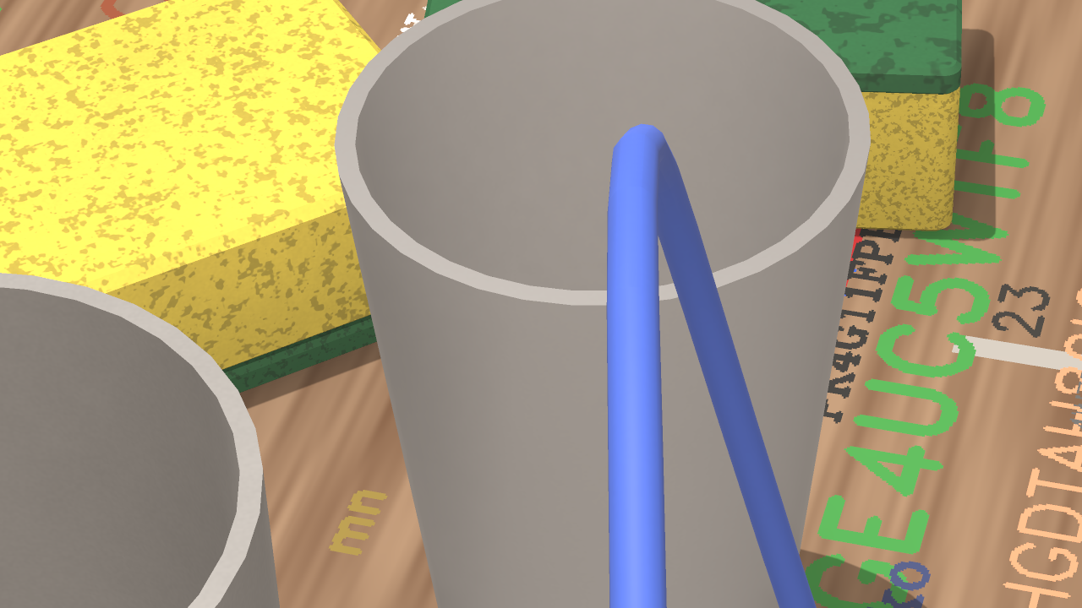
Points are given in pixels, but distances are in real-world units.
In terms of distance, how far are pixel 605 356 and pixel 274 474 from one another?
14.5 centimetres

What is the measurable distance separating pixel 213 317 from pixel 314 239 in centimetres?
2.2

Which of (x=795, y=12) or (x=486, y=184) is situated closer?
(x=486, y=184)

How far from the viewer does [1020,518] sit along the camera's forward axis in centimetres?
57.4

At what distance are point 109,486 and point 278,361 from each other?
126 millimetres

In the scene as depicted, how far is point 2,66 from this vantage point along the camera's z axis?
2.036ft

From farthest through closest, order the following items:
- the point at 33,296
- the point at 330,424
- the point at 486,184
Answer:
the point at 330,424
the point at 486,184
the point at 33,296

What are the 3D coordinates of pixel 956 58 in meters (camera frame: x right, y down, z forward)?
(0.076, -0.045, 0.608)

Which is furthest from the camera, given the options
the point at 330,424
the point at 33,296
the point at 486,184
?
the point at 330,424

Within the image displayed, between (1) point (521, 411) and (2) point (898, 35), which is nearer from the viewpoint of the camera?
(1) point (521, 411)

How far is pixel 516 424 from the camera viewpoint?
471 mm

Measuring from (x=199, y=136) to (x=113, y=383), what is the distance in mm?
145

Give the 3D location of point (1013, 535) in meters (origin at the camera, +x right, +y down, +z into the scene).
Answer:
(0.081, 0.040, 0.571)

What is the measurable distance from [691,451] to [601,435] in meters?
0.014

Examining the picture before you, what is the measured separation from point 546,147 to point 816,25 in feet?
0.368

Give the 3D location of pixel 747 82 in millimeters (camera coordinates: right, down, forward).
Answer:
(31, -34, 505)

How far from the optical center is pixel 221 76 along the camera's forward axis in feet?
2.021

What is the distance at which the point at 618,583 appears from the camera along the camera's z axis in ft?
0.787

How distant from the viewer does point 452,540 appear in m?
0.503

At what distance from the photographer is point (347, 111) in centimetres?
48.3

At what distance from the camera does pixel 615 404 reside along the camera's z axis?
25.1 cm

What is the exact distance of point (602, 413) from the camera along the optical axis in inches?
18.33

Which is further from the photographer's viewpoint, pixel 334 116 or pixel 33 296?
pixel 334 116
